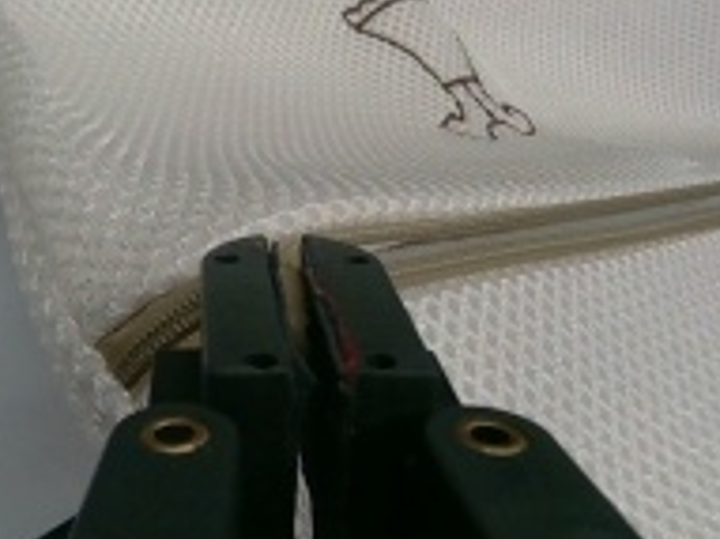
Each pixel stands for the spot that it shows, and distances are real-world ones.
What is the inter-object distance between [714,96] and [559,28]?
67 mm

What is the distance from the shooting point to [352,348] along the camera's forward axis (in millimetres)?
86

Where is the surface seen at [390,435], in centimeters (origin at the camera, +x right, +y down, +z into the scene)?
(0.3, 1.6, 8.2)

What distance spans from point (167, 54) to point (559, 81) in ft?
0.54

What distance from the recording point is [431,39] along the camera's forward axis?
30.1cm

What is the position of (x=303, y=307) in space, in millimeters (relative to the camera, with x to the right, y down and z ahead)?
(-8, 5, 112)

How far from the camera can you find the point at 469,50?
1.038ft

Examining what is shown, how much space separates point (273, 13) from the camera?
0.868 feet

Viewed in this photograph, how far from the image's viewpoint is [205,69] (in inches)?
9.32

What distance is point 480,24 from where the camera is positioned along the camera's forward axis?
32.9 cm

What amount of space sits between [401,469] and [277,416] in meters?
0.01

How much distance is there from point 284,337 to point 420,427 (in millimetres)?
18

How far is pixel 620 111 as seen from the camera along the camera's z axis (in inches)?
13.29

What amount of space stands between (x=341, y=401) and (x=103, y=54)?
6.61 inches

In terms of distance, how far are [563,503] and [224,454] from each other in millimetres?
27

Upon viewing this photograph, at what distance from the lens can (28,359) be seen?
176 millimetres

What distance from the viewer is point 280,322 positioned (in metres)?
0.09

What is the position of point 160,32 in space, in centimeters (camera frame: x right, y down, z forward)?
(-5.9, -7.0, 23.4)
